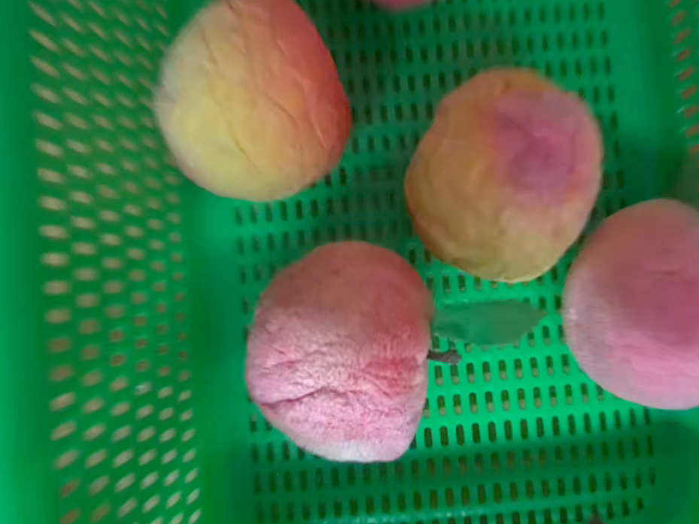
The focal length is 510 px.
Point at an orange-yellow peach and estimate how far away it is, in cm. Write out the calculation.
Location: (255, 117)
Edges: (166, 140), (331, 57)
Apparent size = sqrt((331 - 166)^2 + (140 - 57)^2) = 185 px
Actual size: about 6.2 cm
Depth = focal length * actual size / apparent size = 510 * 6.2 / 185 = 17.1 cm
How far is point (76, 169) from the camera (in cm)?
15.6
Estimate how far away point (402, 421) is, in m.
0.16
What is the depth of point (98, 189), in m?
0.16
